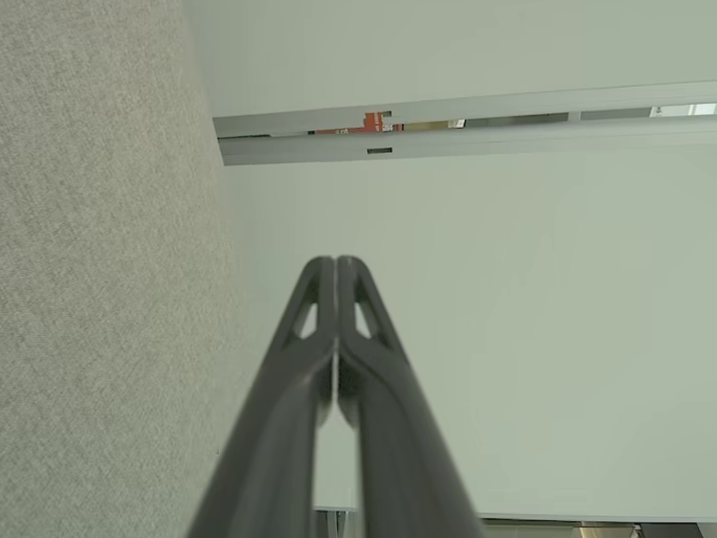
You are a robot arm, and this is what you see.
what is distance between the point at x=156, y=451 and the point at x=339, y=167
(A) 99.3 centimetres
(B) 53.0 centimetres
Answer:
B
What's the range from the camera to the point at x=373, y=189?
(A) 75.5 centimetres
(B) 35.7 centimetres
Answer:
A
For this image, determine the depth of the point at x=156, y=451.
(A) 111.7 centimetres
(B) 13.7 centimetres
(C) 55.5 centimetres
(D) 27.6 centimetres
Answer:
D
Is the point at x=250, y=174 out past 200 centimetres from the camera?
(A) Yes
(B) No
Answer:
B
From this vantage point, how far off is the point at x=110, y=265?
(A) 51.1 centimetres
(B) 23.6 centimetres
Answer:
B
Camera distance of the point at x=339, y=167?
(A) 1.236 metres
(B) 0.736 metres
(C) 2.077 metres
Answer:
B
